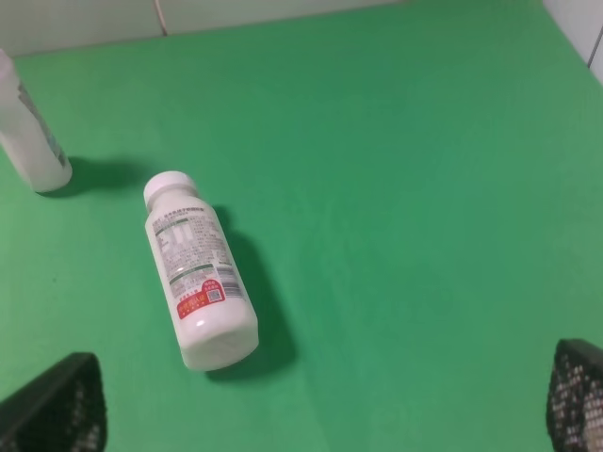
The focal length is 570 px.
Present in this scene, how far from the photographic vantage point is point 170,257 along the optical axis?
1.250 ft

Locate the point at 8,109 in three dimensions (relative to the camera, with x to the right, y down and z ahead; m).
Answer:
(-0.217, -0.086, 0.426)

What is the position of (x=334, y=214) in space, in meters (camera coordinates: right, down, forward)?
(0.025, -0.010, 0.472)

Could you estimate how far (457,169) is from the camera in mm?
499

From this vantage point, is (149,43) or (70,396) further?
(149,43)

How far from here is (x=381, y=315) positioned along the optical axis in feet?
1.337

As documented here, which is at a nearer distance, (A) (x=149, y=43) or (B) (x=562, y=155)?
(B) (x=562, y=155)

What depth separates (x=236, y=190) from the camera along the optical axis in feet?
1.626

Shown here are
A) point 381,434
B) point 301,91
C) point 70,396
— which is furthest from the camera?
point 301,91

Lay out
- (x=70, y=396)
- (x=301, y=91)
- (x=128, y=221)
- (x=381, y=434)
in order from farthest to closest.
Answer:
1. (x=301, y=91)
2. (x=128, y=221)
3. (x=381, y=434)
4. (x=70, y=396)

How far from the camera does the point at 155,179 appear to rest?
44.2 centimetres

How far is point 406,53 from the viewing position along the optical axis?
61.5 centimetres

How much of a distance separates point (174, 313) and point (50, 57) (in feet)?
1.376

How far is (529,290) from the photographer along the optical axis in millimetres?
417

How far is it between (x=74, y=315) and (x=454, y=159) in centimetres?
33.5

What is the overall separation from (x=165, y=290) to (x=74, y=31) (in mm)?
404

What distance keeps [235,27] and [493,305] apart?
1.433ft

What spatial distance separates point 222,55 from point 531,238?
0.378 metres

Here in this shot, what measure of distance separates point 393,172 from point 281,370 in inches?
8.14

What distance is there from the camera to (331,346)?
39.4 centimetres

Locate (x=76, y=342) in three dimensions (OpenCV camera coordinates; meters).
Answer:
(-0.159, 0.081, 0.406)

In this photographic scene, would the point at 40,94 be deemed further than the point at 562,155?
Yes

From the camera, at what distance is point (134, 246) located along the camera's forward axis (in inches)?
18.14
